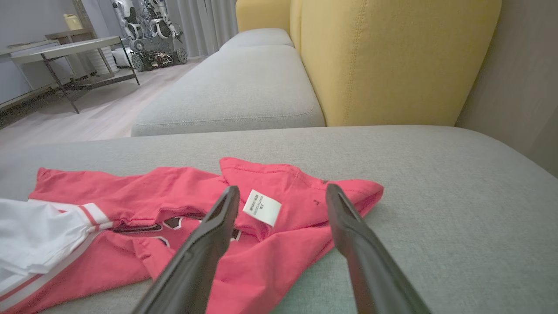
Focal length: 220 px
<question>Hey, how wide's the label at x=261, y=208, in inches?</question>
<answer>Best guess: 1.2 inches.</answer>
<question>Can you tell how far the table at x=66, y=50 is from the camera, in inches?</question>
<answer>59.0 inches, roughly.</answer>
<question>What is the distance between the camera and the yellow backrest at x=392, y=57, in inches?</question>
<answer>Maybe 16.7 inches.</answer>
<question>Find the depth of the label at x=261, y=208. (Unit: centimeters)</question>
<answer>The depth is 19.7 centimeters.</answer>
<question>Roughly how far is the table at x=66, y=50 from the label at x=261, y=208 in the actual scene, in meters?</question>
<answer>Just about 2.249 meters.</answer>
